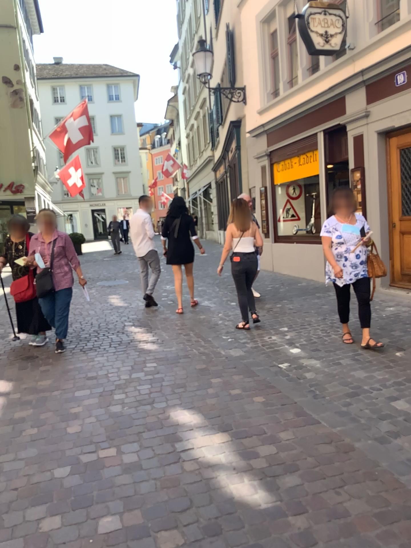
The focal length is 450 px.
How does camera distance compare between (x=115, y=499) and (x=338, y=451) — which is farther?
(x=338, y=451)

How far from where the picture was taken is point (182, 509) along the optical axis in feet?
6.93

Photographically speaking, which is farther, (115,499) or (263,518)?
(115,499)

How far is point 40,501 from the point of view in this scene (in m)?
2.25

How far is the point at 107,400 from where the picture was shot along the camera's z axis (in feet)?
11.3

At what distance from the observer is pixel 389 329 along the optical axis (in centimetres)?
462

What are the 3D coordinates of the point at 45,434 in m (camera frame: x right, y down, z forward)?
(-1.05, 1.05, 2.95)

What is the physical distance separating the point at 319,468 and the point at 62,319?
3.32 meters

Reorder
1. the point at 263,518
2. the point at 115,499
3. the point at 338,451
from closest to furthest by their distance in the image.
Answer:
the point at 263,518
the point at 115,499
the point at 338,451

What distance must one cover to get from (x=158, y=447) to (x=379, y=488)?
1224 millimetres

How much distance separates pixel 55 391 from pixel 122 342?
1364 mm

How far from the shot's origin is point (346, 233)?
434 cm

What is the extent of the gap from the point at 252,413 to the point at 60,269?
9.05 feet

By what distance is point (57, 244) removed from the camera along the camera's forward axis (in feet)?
16.1

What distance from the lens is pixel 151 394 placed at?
11.6ft

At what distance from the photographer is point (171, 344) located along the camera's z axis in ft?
15.9

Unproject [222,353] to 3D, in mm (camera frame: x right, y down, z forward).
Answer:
(163, 807, 4527)

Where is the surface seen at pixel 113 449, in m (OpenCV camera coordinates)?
(-0.55, 1.05, 2.69)

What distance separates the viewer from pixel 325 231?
4.41 metres

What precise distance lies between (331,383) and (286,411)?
631 mm

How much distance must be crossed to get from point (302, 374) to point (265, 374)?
31cm

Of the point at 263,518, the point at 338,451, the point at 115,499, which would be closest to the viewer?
the point at 263,518
